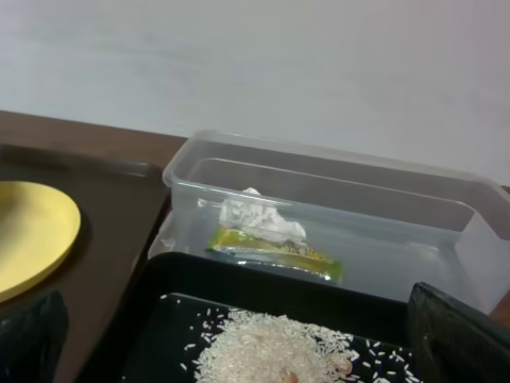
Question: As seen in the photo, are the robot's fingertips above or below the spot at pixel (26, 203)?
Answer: Below.

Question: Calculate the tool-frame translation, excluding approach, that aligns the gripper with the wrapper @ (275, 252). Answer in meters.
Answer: 0.044 meters to the right, 0.125 meters down.

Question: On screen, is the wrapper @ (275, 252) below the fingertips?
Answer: No.

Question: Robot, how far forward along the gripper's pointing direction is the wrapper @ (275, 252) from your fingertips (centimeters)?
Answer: 21.0 centimeters.

